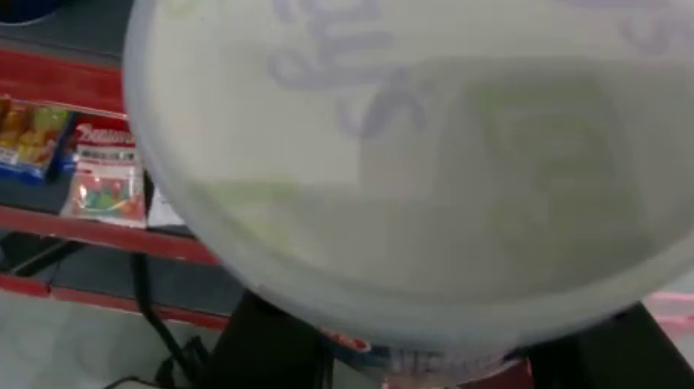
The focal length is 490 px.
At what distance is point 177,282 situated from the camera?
44.19 inches

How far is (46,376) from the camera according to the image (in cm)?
117.9

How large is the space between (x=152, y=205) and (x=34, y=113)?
0.804ft

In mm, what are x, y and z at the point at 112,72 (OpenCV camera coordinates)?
(-161, -84, 346)

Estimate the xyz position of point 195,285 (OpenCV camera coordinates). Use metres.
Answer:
(-0.337, 0.205, 1.117)

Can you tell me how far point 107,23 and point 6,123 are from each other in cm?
54.4

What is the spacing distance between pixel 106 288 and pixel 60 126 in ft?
1.570

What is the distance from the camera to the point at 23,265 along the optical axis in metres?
1.113

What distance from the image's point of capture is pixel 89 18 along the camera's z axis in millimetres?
364

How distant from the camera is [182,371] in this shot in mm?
1151

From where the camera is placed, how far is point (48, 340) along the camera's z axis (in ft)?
3.945

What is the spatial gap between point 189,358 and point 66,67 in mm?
936

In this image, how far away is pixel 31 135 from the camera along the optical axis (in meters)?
0.775

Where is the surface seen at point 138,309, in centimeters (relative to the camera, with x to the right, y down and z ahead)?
(-45.7, 25.5, 111.1)

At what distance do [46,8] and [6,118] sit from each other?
0.530 meters

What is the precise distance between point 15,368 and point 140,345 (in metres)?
0.288

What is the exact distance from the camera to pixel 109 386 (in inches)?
45.75

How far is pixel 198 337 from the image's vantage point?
115.7 cm
